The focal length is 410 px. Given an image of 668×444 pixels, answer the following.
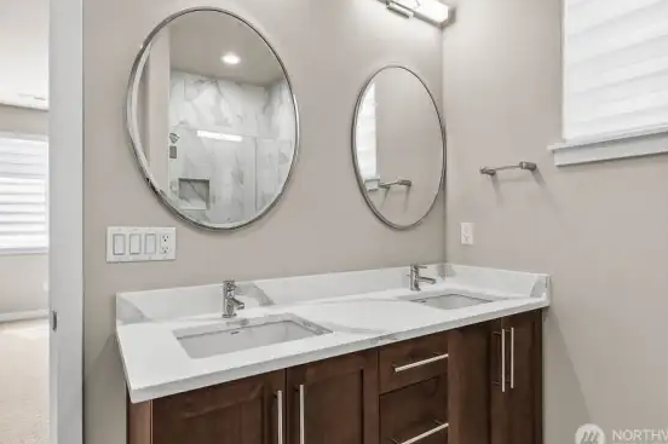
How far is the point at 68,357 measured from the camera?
1.21m

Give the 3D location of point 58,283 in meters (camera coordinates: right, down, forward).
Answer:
(-0.81, 0.18, 1.22)

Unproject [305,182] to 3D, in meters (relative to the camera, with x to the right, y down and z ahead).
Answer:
(-0.12, -0.17, 1.73)

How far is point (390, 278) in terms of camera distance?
2.00 metres

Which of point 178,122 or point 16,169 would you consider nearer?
point 178,122

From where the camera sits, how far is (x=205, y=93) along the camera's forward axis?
1.50 meters

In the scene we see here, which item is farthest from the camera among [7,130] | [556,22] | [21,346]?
[7,130]

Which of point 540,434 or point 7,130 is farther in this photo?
point 7,130

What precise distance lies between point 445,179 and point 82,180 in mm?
1704

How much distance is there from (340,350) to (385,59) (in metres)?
1.48

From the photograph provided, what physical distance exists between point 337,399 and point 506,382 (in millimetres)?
813

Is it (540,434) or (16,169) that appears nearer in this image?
(540,434)

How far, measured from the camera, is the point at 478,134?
81.7 inches

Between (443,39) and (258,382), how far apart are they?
6.68 ft

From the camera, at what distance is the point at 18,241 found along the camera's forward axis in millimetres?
4953

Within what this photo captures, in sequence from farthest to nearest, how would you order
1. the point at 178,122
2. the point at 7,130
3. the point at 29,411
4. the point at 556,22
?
the point at 7,130, the point at 29,411, the point at 556,22, the point at 178,122

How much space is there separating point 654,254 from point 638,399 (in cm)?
54

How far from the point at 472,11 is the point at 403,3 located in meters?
0.38

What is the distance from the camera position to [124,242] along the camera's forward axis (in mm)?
1326

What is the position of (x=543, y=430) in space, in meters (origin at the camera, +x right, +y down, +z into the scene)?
(0.91, 0.90, 1.79)

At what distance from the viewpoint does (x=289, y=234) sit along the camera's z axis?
1681mm

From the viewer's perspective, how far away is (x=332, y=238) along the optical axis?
71.4 inches

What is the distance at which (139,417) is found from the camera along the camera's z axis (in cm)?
103
